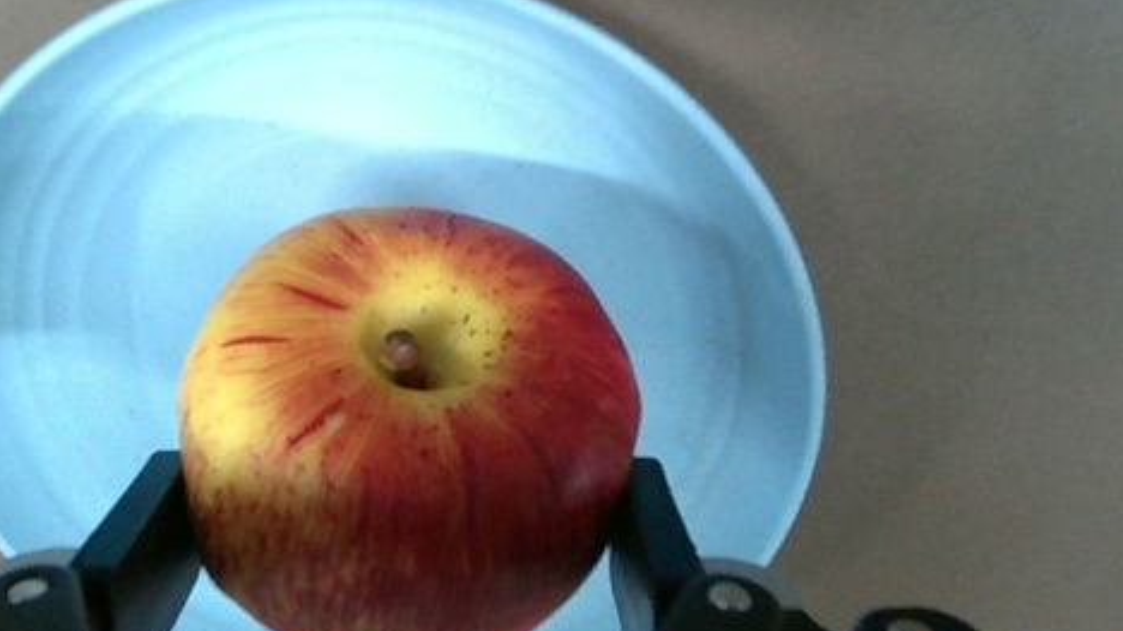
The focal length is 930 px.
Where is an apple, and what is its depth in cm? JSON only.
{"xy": [411, 409], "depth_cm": 12.6}
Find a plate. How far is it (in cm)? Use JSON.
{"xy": [241, 101], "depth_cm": 19.8}
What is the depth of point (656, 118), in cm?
18.5
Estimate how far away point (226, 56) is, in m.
0.192
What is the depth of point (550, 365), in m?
0.134
